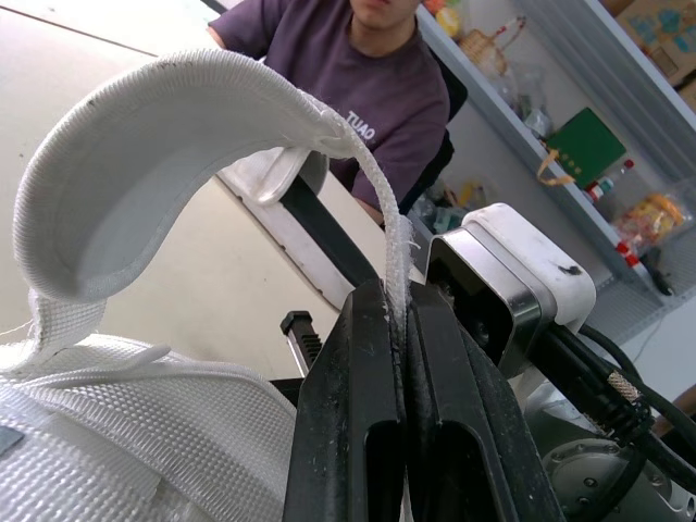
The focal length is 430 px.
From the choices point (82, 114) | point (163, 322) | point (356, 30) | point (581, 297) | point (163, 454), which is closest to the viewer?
point (82, 114)

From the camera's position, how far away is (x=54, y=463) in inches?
3.10

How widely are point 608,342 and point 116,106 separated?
7.94 inches

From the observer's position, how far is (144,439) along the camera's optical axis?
0.090 meters

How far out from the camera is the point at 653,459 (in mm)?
108

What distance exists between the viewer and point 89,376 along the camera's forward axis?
0.303 ft

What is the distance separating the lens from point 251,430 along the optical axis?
0.353ft

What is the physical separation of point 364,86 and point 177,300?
73.0 cm

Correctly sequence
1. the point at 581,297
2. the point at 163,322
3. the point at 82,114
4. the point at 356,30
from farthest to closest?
the point at 356,30, the point at 163,322, the point at 581,297, the point at 82,114

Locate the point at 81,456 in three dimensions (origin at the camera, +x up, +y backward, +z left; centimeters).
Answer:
(-3.8, -8.2, 5.2)

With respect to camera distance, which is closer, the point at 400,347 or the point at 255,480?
the point at 400,347

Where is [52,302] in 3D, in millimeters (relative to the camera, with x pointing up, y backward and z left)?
(-8, -87, 61)

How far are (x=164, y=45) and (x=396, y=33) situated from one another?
0.487 meters

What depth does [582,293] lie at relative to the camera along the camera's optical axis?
0.389 ft

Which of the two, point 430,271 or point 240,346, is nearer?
point 430,271

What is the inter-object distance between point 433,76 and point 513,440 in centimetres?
89.5

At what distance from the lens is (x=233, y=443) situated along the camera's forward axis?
103mm

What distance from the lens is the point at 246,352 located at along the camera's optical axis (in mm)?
229

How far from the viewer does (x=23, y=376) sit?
8.9cm

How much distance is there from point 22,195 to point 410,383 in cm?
6.9

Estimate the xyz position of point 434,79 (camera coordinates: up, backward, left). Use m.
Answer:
(0.365, -0.850, -0.172)

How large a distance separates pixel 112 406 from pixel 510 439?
80 mm

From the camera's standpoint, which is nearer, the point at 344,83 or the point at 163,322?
the point at 163,322
